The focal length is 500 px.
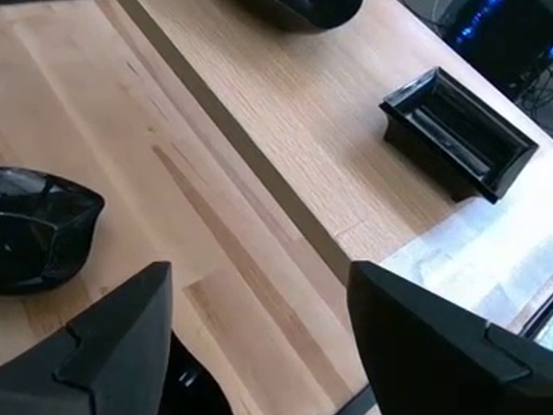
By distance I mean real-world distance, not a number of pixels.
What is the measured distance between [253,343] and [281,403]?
0.125ft

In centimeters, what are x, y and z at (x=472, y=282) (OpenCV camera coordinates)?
(7.4, 2.9, 20.1)

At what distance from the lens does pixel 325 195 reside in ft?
0.641

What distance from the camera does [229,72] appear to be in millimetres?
219

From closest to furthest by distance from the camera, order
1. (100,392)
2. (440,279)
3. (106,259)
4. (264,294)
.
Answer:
1. (100,392)
2. (440,279)
3. (106,259)
4. (264,294)

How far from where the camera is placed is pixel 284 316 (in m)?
0.332

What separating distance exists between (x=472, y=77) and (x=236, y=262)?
19.1 centimetres

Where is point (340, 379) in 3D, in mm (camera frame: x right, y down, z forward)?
(39, 108, 321)

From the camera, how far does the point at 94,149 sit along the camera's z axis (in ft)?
1.140

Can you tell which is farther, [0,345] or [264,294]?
[264,294]

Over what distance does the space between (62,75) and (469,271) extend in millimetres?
328

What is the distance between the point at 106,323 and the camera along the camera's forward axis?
72mm

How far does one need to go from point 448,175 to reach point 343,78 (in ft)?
0.235

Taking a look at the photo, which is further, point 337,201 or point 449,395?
point 337,201

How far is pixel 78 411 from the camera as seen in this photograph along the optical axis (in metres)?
0.052

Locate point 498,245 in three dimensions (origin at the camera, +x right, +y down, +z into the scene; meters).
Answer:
(0.093, 0.016, 0.222)

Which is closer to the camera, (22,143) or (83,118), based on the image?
(22,143)

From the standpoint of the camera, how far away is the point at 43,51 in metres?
0.384

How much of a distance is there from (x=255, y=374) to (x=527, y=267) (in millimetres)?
160

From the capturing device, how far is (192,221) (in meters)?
0.347

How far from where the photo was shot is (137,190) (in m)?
0.342

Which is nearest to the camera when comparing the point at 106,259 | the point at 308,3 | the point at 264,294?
the point at 308,3

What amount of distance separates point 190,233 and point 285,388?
117 millimetres
